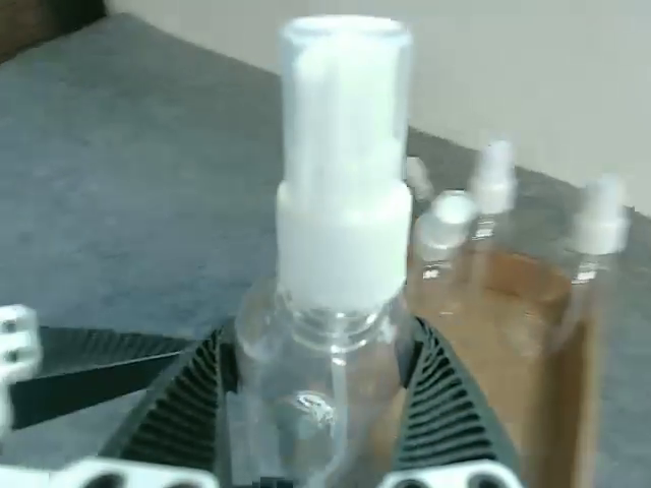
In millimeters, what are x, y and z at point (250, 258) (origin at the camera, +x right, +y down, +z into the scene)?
(-70, 11, 372)

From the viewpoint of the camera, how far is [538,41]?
37.1cm

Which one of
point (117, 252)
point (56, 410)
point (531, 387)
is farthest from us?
point (117, 252)

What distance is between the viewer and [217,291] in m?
0.35

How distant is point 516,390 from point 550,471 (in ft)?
0.17

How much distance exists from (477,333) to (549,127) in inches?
8.14

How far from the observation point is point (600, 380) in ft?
1.02

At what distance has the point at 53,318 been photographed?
33.5cm

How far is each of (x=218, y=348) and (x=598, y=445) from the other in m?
0.28

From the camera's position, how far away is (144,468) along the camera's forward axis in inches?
2.73

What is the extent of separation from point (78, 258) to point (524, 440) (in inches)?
13.86

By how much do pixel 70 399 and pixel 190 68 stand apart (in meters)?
0.48

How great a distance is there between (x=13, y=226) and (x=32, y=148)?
0.345ft

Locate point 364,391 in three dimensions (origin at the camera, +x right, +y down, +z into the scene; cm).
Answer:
(0.6, 3.2, 10.0)

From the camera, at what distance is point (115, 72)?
1.788 feet

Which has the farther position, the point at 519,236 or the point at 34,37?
the point at 34,37

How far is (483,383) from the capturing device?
0.31 m

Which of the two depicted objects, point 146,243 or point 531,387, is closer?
point 531,387

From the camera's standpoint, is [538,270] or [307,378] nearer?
[307,378]

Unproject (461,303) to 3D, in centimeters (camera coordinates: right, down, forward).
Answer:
(9.4, 4.4, 34.6)

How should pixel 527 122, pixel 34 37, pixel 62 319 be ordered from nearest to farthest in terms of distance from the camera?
pixel 62 319 < pixel 527 122 < pixel 34 37

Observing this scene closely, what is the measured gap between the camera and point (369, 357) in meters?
0.10

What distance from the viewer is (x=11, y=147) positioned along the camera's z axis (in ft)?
1.50
